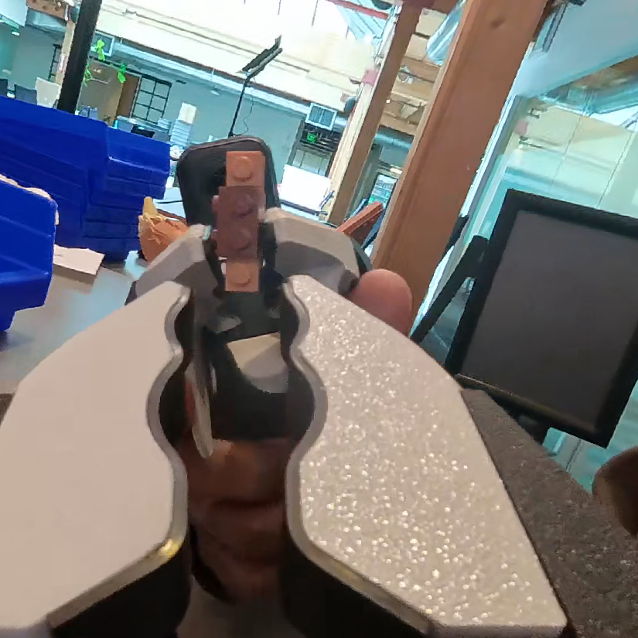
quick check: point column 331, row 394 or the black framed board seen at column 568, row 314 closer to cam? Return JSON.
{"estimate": "point column 331, row 394"}

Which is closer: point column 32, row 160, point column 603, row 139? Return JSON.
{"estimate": "point column 32, row 160"}

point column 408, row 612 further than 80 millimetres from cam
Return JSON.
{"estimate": false}

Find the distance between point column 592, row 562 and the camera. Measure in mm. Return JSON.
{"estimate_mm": 73}

